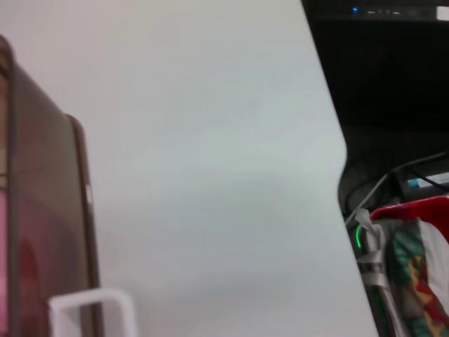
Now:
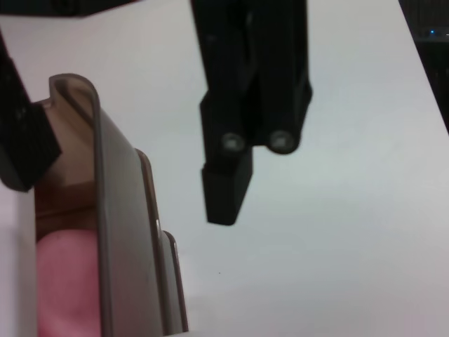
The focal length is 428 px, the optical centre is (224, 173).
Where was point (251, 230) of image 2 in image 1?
[146, 209]
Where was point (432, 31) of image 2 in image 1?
[354, 9]
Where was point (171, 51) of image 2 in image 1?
[70, 32]
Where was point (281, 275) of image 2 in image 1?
[174, 251]
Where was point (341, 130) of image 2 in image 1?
[235, 109]
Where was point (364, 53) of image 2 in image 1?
[260, 32]
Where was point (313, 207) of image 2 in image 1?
[207, 184]
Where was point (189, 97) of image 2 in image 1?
[88, 78]
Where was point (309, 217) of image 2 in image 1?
[202, 194]
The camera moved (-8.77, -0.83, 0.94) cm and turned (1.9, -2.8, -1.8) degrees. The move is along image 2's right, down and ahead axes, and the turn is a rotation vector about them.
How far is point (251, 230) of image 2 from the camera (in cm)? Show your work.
Match in image 1: (146, 209)
Lens distortion: small
Corrected for the turn = (146, 209) rotated by (-1.9, 2.8, 1.8) degrees = (166, 221)
Disparity in x = 166 - 251 = -85 px
Pixels from centre = 166 - 224 = -58 px
Depth = (focal length * move right - pixels from centre * move ahead) / disparity = (428 * (-8.77) - (-58) * 0.94) / (-85) = (-3753.56 - (-54.52)) / (-85) = -3699.04 / (-85) = 43.5 cm
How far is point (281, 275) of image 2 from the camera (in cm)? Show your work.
Match in image 1: (174, 251)
Lens distortion: small
Corrected for the turn = (174, 251) rotated by (-1.9, 2.8, 1.8) degrees = (192, 264)
Disparity in x = 192 - 281 = -89 px
Pixels from centre = 192 - 224 = -32 px
Depth = (focal length * move right - pixels from centre * move ahead) / disparity = (428 * (-8.77) - (-32) * 0.94) / (-89) = (-3753.56 - (-30.08)) / (-89) = -3723.48 / (-89) = 41.8 cm
